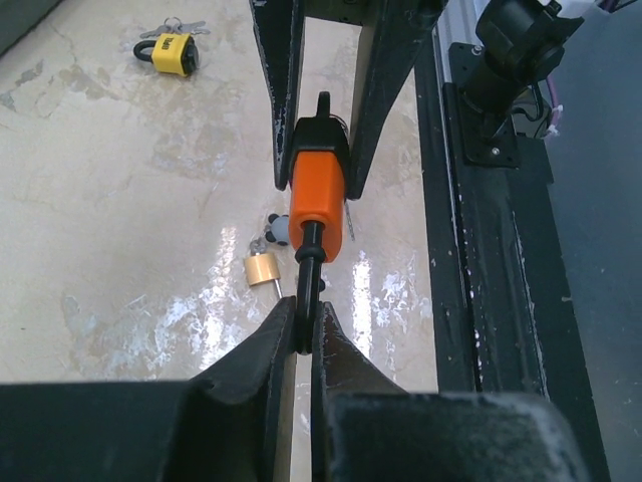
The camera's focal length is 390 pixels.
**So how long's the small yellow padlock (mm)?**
70 mm

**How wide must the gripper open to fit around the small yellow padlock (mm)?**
45 mm

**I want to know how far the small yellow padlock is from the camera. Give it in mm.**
426 mm

